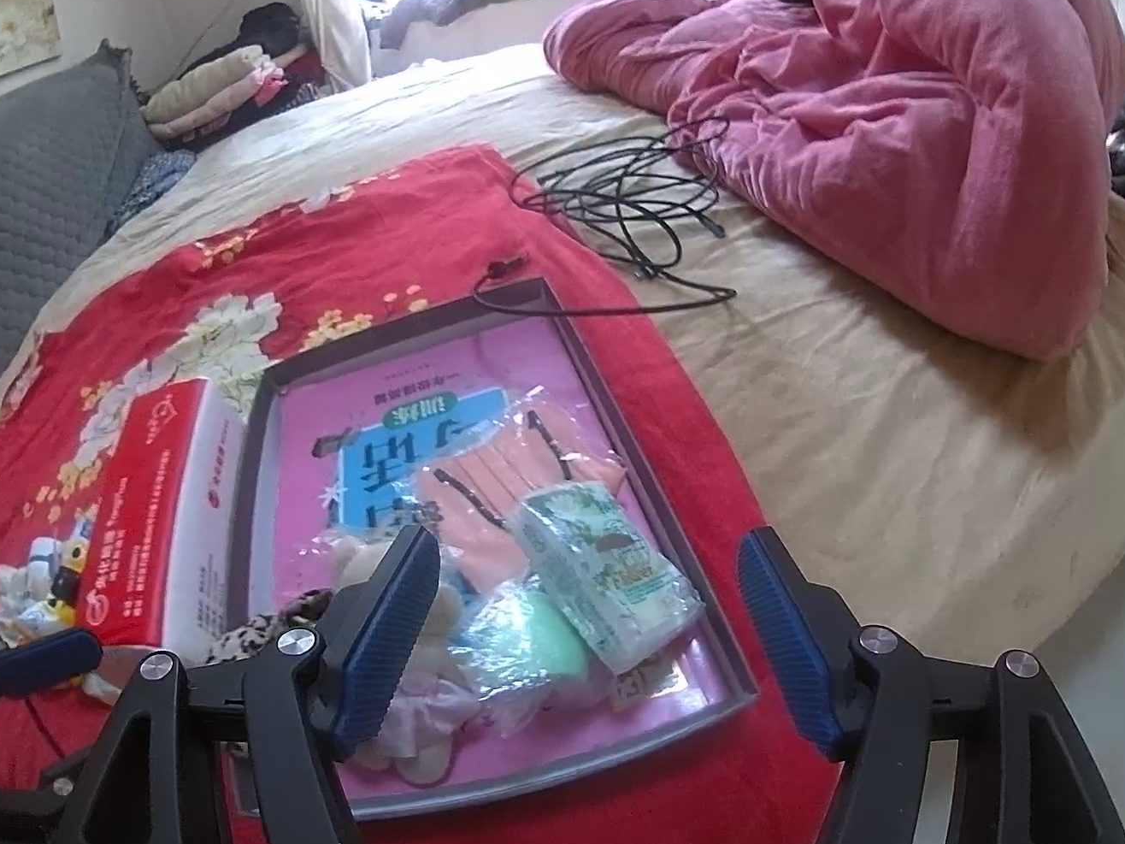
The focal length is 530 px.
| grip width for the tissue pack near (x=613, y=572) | 1.7 inches. |
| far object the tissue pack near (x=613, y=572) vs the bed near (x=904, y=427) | The bed. |
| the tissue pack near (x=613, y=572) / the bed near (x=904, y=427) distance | 8.3 inches. |
